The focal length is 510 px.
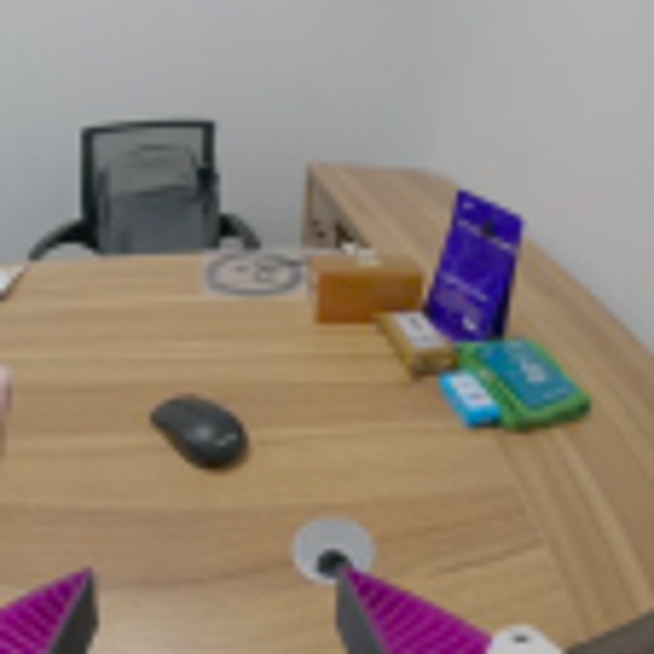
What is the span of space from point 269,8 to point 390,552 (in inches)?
73.40

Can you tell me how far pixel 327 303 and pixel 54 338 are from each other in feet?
1.22

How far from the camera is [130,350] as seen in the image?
23.69 inches

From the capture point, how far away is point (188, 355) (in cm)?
60.4

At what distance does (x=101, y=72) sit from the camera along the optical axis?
1.59 metres

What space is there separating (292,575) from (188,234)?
1151 mm

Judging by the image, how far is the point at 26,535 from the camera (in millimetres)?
346

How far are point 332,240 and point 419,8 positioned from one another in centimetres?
110.9

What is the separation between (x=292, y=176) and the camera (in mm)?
1974

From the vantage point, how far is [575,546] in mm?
414

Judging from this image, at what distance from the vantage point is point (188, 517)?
1.305 feet

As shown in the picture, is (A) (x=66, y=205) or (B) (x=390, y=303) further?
(A) (x=66, y=205)

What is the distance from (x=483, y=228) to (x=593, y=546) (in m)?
0.42

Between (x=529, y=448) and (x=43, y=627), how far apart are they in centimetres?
53.1

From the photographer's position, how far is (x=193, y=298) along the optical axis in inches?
28.82

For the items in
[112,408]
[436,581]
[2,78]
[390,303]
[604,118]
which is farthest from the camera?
[2,78]

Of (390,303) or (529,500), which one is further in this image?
(390,303)

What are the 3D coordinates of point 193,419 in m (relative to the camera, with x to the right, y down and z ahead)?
(-0.125, 0.087, 0.465)

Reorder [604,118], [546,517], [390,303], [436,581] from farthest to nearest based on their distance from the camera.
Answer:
1. [604,118]
2. [390,303]
3. [546,517]
4. [436,581]

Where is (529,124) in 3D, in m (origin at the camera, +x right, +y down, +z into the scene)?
(0.546, -0.527, 1.160)

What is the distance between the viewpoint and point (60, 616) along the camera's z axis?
0.11 m

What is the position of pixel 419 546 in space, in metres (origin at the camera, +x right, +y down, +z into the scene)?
(0.086, 0.183, 0.402)
